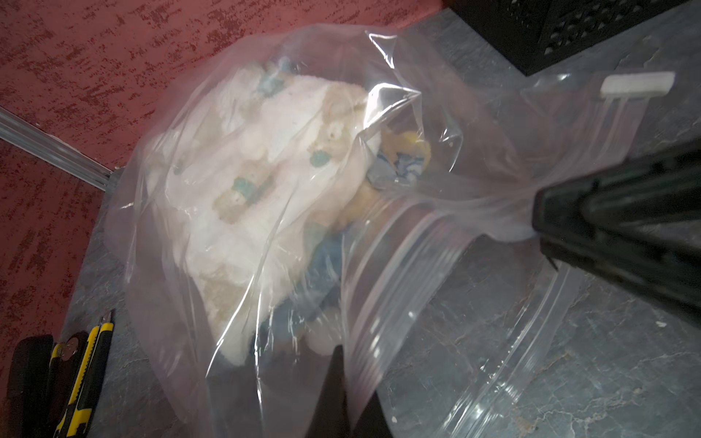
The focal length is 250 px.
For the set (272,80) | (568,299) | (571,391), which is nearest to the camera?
(571,391)

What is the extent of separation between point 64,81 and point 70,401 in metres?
0.488

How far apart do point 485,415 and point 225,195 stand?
302 millimetres

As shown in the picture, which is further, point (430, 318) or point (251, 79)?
point (251, 79)

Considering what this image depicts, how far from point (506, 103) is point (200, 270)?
16.45 inches

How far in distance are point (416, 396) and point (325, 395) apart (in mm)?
204

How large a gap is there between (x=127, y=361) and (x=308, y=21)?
1.909ft

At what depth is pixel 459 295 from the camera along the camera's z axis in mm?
254

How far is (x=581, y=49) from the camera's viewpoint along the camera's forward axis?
0.333 metres

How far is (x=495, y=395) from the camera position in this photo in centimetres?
21.3

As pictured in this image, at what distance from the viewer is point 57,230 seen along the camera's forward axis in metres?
0.485

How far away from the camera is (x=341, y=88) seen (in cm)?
24.6

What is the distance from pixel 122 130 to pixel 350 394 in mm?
706

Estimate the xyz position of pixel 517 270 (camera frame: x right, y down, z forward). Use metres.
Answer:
(0.172, 0.050, 0.248)

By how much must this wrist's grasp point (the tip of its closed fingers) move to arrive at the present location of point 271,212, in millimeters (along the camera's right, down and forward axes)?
(-74, -55, 139)

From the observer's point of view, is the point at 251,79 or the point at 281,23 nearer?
the point at 251,79

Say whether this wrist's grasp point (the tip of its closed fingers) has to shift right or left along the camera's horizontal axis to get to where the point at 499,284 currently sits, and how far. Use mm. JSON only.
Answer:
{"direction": "right", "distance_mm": 153}

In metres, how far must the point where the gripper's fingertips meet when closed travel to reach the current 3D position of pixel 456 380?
0.186

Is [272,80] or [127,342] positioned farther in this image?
[127,342]

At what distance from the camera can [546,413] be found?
0.655 feet

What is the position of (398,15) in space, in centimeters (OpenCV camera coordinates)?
(9.8, -37.2, 48.1)

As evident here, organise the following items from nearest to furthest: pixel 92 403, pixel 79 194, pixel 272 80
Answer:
pixel 272 80 < pixel 92 403 < pixel 79 194

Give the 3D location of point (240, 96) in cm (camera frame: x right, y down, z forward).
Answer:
(-12.6, -13.1, 28.6)

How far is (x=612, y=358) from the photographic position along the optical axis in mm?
202

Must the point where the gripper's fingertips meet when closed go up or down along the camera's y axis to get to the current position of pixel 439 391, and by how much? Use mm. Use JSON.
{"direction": "down", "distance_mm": 99}

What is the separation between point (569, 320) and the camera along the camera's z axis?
0.220 meters

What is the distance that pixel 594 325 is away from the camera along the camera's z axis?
0.214 meters
